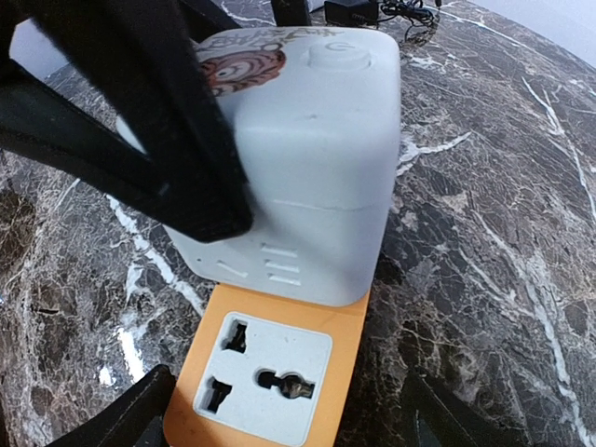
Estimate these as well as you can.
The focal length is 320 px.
The gripper-frame move from the fingertips to the black adapter is 5.1 cm to the right, 16.2 cm up and 27.1 cm forward.
